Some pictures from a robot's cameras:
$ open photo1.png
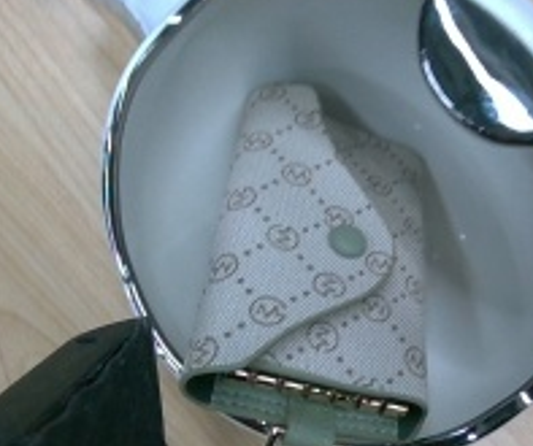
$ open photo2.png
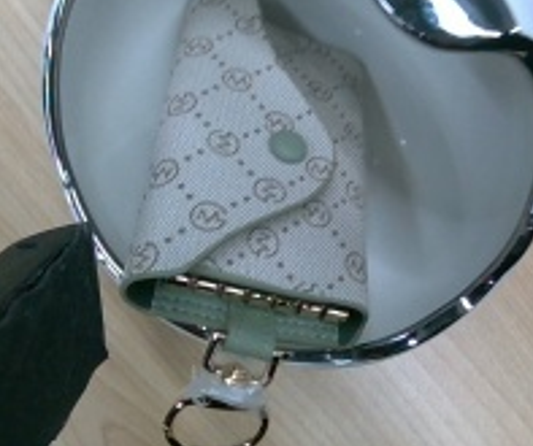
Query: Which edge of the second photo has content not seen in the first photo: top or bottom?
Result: bottom
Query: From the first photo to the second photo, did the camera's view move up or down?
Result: down
